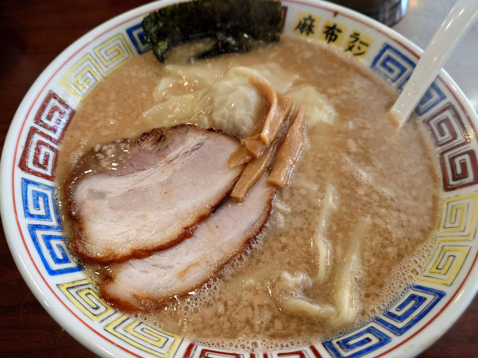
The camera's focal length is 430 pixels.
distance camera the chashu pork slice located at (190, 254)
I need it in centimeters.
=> 17.8 centimeters
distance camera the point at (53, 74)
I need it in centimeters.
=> 20.9 centimeters
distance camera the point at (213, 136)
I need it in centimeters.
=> 20.6 centimeters
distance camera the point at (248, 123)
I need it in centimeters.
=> 21.3 centimeters
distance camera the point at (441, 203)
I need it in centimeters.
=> 19.5 centimeters
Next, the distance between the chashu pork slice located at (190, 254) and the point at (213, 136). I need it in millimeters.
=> 59 millimeters
